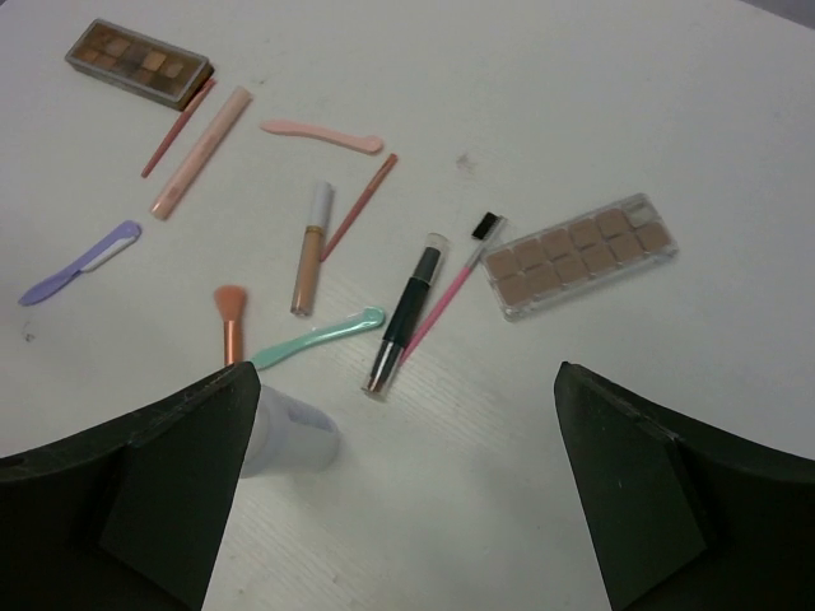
If the brown-pink palette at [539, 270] were shoved sideways into the small white bottle at [296, 438], which side of the brown-pink palette would take the hit, right or left, as the camera sees it? -> Left
If I crop a thin strip at a time from the right side, which of the small white bottle at [296, 438] or the brown-pink palette stays in the picture longer? -> The small white bottle
